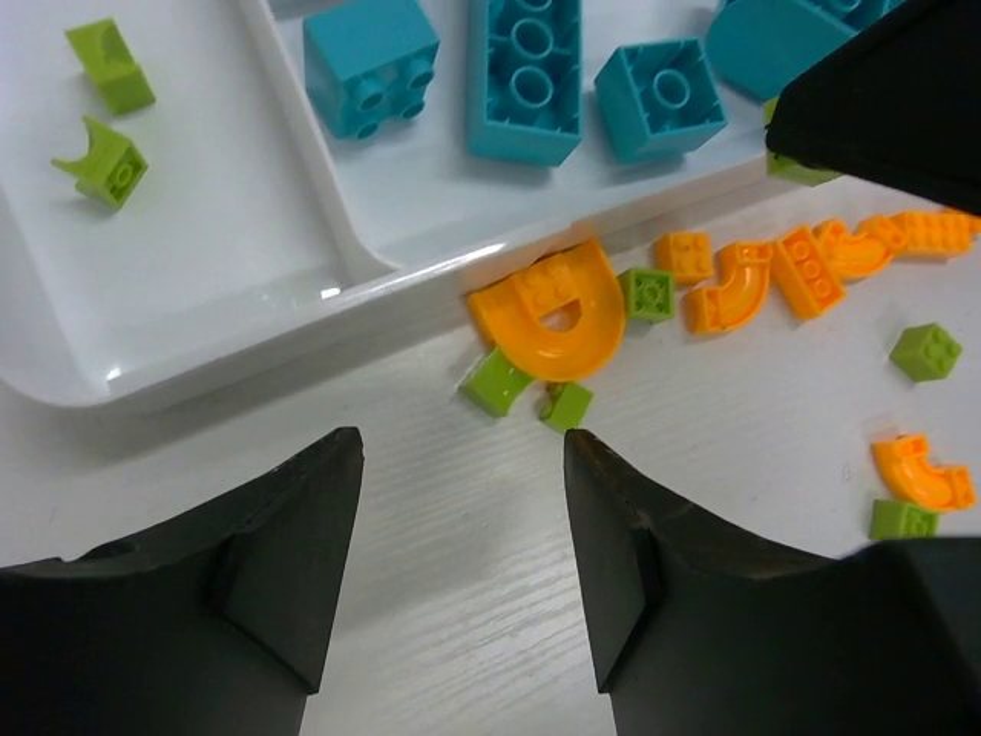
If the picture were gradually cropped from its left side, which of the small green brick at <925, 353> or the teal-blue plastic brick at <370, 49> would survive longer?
The small green brick
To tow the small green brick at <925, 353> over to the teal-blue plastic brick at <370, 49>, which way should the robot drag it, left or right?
Left
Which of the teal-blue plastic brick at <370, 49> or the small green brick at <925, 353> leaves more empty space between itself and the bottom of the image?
The teal-blue plastic brick
